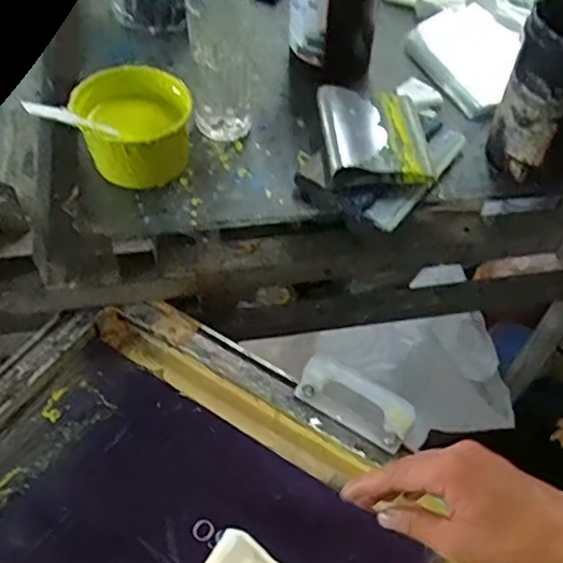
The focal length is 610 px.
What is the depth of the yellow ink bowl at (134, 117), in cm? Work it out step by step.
Edge pixels: (67, 108), (192, 108)
Real span: about 12.6 cm
Apparent span = 192 - 67 = 125 px
Distance = focal length * real span / apparent span = 610 * 12.6 / 125 = 61.5 cm
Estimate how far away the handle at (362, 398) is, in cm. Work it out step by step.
Edge pixels: (302, 370), (408, 433)
Real span: about 12.0 cm
Apparent span = sqrt((408 - 302)^2 + (433 - 370)^2) = 123 px
Distance = focal length * real span / apparent span = 610 * 12.0 / 123 = 59.5 cm
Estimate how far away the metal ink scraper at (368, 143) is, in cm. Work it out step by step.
Edge pixels: (322, 136), (425, 136)
Real span: about 10.7 cm
Apparent span = 425 - 322 = 103 px
Distance = focal length * real span / apparent span = 610 * 10.7 / 103 = 63.4 cm
